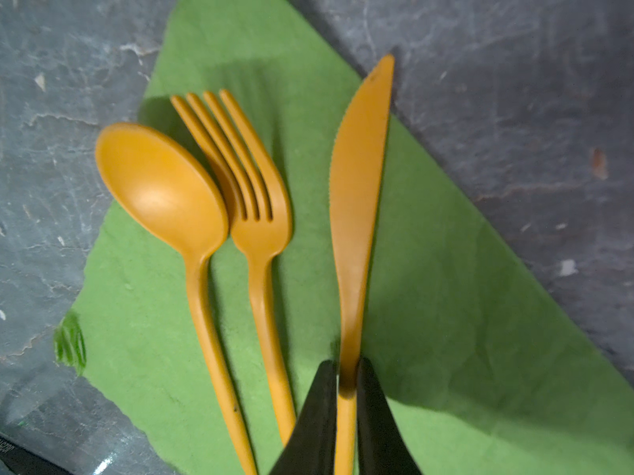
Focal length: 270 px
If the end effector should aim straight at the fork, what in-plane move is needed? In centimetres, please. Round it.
Left by 3 cm, up by 6 cm

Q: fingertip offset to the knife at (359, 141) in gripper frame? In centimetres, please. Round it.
Right by 0 cm, up by 7 cm, forward by 1 cm

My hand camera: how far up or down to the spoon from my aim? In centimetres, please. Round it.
Up by 6 cm

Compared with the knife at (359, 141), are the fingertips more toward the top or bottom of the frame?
Bottom

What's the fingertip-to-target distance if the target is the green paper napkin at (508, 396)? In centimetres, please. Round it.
Approx. 5 cm

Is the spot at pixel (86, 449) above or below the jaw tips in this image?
Below

